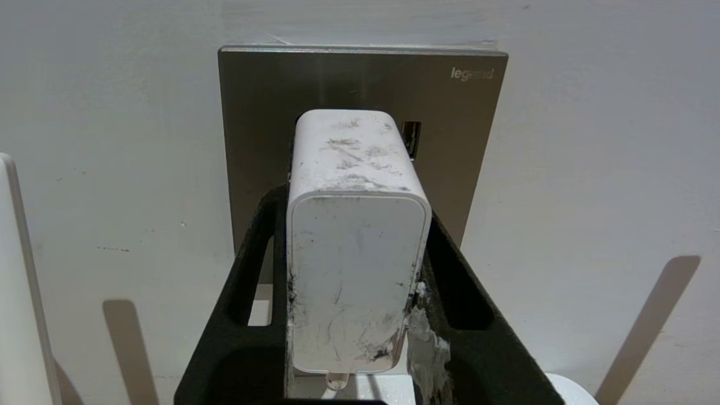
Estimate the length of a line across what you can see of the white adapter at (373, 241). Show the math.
Real span ≈ 2.9 cm
Opposite edges: (287, 239), (425, 243)
Span in pixels = √((425 − 287)² + (243 − 239)²) = 138 px
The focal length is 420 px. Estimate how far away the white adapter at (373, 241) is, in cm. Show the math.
Distance from the camera = focal length × real span / span in pixels = 420 × 2.9 / 138 = 8.8 cm
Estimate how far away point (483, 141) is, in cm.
14.4
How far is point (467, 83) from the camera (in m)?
0.132
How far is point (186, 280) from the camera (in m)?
0.176
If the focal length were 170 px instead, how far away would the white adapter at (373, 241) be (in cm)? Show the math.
Distance from the camera = focal length × real span / span in pixels = 170 × 2.9 / 138 = 3.6 cm
